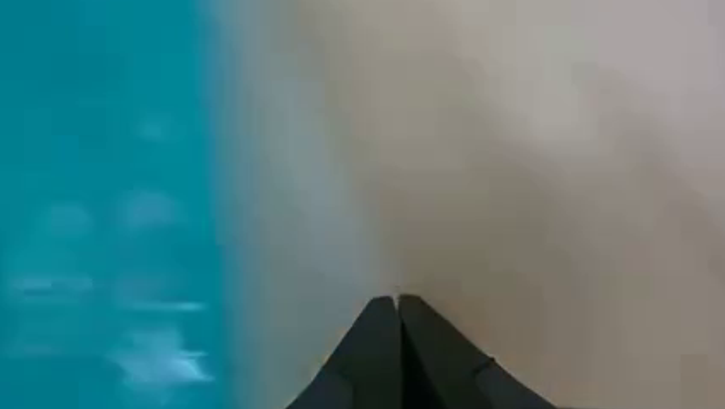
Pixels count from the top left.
Q: Could you estimate how far the surface at (219, 136) is from the camera? Use metres. Leave out the unit.
A: 0.129
Q: The surface at (274, 163) is how far from the camera? Use metres. Leave out the unit.
A: 0.127
Q: Tell me the distance from the viewpoint to the surface at (233, 77). Use metres. Leave out the unit.
A: 0.129
Q: Which is closer: the surface at (382, 401), the surface at (284, 160)?
A: surface at (382, 401)
